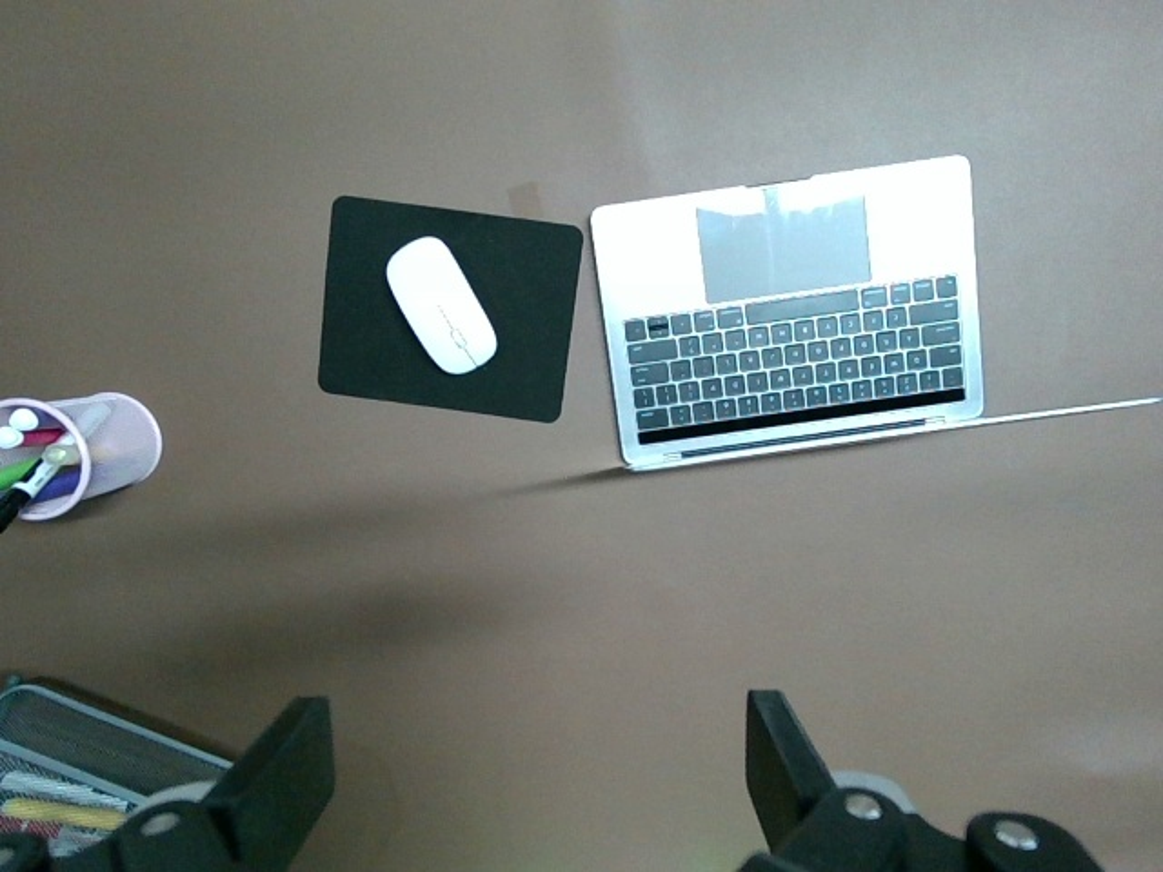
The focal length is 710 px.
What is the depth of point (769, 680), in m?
0.62
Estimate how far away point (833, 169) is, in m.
0.56
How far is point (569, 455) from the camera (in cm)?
59.7
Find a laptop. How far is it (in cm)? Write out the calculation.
Location: (789, 317)
Endpoints: (607, 339), (976, 289)
Apparent size = sqrt((976 - 607)**2 + (339 - 289)**2) = 372 px
Physical size ~ 30.1 cm
Depth = focal length * physical size / apparent size = 710 * 30.1 / 372 = 57.4 cm
